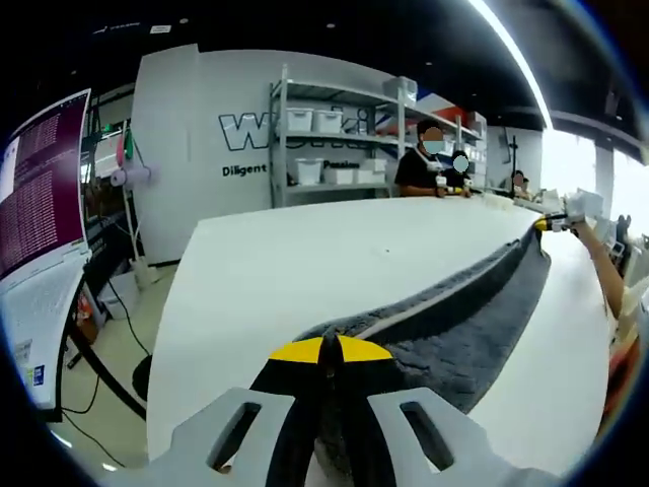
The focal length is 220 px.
How far is point [226, 127] away from point [161, 271] (m)?
About 1.81 metres

How far is point [262, 230] away from point [371, 77] (m)?
About 3.31 metres

How far is point [240, 157] away from point [164, 176] (m)?
About 0.94 metres

